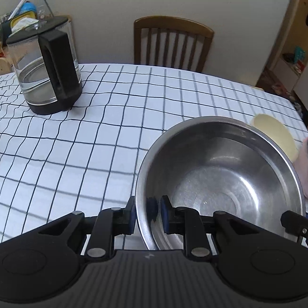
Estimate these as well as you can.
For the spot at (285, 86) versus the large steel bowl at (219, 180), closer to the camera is the large steel bowl at (219, 180).
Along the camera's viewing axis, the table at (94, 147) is 28.0 cm out.
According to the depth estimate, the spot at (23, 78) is 24.9 cm from the camera.
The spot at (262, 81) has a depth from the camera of 203.0 cm.
